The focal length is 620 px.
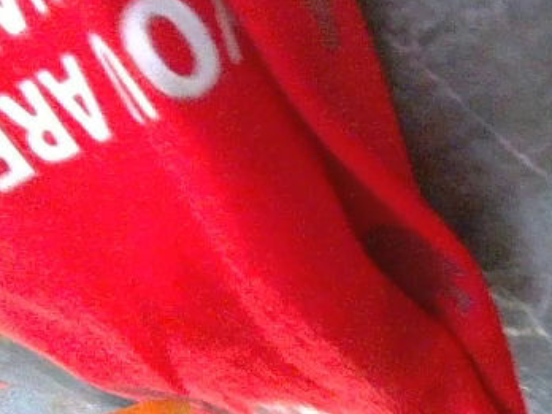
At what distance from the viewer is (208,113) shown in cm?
6.6

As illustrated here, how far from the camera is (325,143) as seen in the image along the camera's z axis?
2.71 inches

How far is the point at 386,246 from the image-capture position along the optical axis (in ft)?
0.25

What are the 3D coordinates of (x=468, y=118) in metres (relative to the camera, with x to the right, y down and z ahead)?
(0.021, -0.010, 0.065)

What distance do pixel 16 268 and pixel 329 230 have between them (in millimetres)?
52

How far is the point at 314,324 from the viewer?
0.246ft

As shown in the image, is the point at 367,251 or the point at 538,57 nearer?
the point at 538,57

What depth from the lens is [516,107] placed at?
0.06m

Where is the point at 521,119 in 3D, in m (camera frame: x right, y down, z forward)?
(0.025, -0.009, 0.061)

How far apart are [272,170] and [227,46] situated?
0.55 inches

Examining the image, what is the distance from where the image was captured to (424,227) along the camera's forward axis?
0.233 feet

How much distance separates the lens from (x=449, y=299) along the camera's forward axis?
7.6 centimetres

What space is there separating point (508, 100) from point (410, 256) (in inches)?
0.91

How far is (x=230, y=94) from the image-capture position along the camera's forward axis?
0.215 ft

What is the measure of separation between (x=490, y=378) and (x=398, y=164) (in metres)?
0.03

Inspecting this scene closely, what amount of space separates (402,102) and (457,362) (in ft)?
0.12

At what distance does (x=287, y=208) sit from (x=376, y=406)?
0.103ft

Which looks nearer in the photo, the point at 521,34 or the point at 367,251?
the point at 521,34

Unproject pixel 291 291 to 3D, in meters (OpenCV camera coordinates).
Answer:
(0.002, 0.010, 0.074)

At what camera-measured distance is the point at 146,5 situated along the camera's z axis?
0.06m
